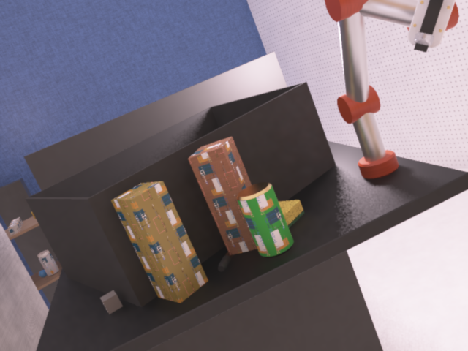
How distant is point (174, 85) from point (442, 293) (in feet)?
8.357

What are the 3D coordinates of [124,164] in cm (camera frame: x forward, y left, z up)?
(127.2, 29.1, 3.0)

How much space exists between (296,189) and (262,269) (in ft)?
1.096

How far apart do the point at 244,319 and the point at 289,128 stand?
87.5 centimetres

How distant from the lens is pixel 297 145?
1.117 m

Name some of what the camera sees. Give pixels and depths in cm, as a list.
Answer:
- box (160, 240): 79.6 cm
- can (265, 219): 81.9 cm

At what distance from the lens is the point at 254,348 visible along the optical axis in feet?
5.703

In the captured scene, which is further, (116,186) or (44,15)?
(44,15)

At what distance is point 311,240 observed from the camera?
84.7cm

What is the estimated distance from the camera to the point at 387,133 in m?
3.572

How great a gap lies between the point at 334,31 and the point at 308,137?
2646mm

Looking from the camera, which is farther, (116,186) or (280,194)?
(280,194)

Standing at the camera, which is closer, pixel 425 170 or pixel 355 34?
pixel 355 34

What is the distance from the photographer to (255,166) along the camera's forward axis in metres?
1.035

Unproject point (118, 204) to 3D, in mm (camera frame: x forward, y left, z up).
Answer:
(807, 195, -49)

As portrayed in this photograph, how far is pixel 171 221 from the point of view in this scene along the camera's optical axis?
0.812 m

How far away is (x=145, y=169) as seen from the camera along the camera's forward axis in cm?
87.5

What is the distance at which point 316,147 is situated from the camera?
1154 millimetres
